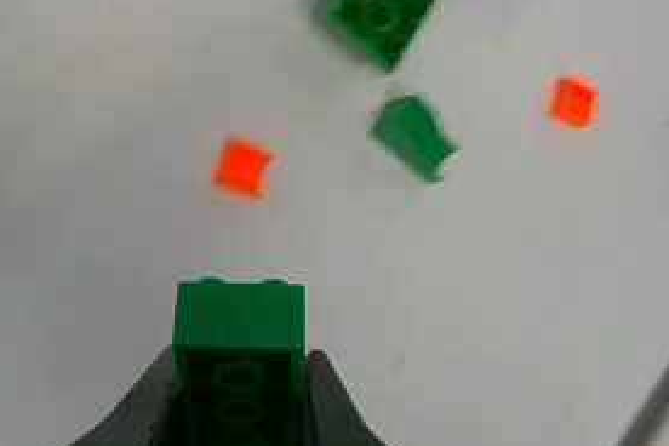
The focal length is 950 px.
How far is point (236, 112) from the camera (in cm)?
32.6
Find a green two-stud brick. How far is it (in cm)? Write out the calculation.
Location: (241, 352)
Edges: (178, 373), (301, 373)
Apparent size = 301 − 178 = 123 px
True size ≈ 1.6 cm
Distance from the camera = focal length × true size / apparent size = 950 × 1.6 / 123 = 12.4 cm
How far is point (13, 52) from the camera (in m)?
0.291
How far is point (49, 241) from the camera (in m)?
0.296
